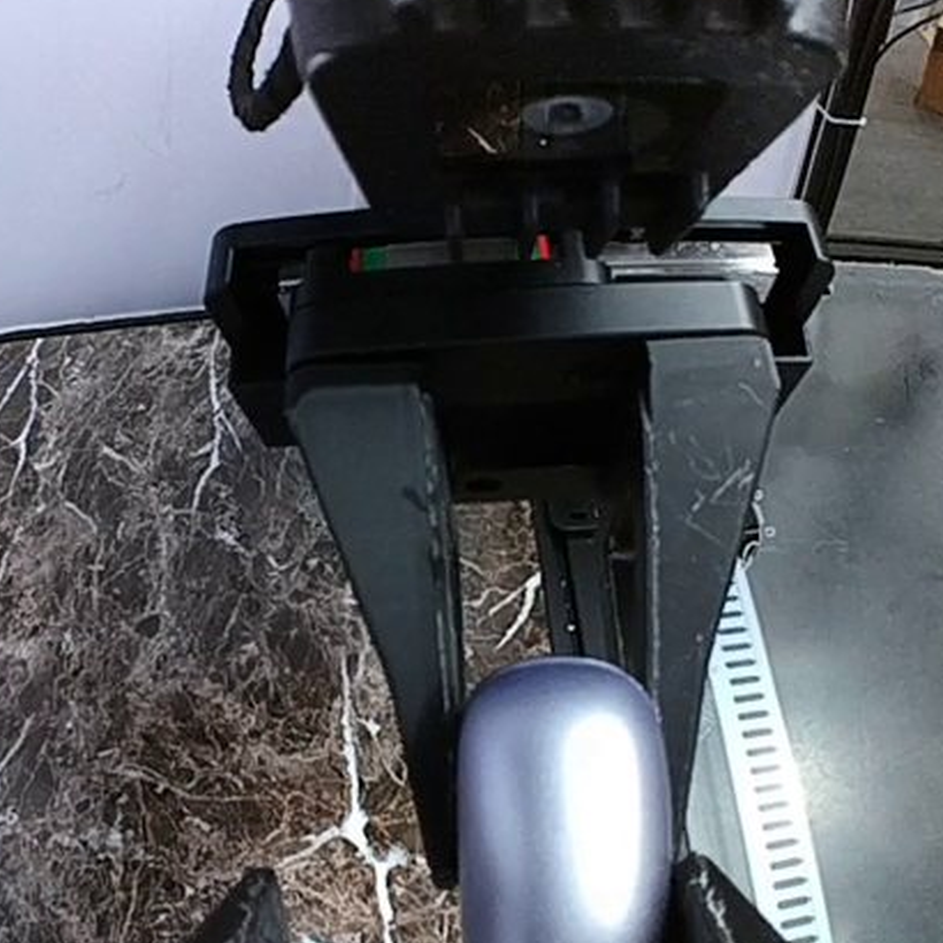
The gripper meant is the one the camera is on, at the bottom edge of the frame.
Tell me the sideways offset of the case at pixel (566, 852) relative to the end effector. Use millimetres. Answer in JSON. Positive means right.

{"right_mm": 10}

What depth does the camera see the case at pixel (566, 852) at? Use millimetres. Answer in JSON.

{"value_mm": 85}

